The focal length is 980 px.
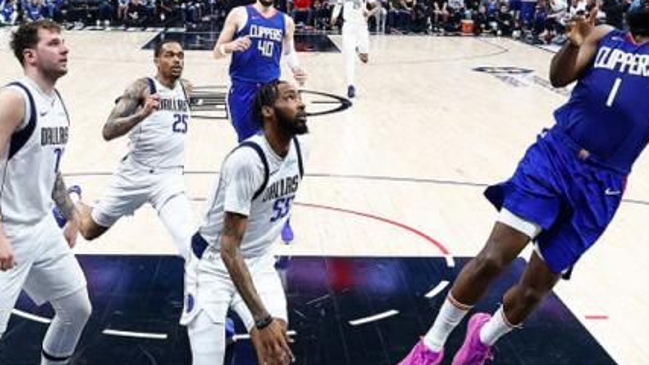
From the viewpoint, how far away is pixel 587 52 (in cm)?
441

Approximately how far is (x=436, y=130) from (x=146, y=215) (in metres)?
5.42

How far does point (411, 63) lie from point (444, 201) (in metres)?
12.2

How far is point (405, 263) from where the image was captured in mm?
7349

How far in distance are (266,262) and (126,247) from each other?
3654 millimetres

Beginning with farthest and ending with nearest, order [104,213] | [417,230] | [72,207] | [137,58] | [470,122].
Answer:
[137,58]
[470,122]
[417,230]
[104,213]
[72,207]

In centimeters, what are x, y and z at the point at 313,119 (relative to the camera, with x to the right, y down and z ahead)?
(-14, -88, 1352)

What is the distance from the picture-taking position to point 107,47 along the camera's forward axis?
23.2 metres

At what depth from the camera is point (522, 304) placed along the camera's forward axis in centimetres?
455

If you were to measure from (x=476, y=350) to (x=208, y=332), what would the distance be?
1.41 m

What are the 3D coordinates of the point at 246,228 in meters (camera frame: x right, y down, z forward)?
(-0.32, 0.19, 4.14)

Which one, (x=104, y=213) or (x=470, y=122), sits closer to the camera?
(x=104, y=213)

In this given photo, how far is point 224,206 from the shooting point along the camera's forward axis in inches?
158

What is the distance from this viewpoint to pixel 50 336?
4636 mm

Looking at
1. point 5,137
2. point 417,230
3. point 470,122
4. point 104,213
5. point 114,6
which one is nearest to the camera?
point 5,137

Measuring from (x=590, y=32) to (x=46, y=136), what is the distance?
248cm

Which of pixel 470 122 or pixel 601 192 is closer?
pixel 601 192

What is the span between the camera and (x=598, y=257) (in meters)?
7.57

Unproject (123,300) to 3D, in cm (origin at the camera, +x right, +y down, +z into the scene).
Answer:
(-129, 75, 647)

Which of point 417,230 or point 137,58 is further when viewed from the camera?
point 137,58

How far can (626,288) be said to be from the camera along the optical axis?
6863 millimetres

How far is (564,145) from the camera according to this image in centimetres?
456

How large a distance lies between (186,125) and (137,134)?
321 mm
